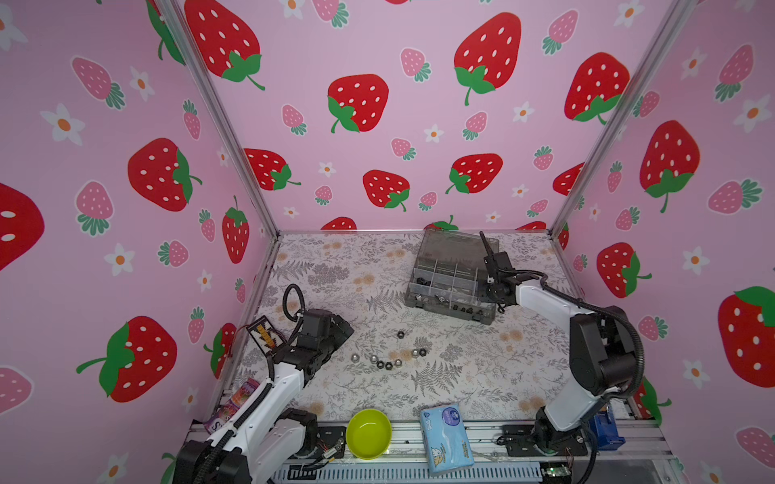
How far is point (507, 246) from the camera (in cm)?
119.4
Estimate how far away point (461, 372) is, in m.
0.871
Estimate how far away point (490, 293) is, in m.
0.832
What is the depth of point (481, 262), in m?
1.142
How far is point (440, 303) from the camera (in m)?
1.014
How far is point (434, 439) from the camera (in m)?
0.709
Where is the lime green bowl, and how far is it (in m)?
(368, 432), 0.760 m
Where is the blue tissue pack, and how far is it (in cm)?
(446, 439), 70.2 cm
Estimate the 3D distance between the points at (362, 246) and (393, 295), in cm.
26.9
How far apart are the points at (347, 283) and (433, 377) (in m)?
0.441
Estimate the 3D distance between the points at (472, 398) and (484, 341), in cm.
18.2
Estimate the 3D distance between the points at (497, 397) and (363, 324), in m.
0.454
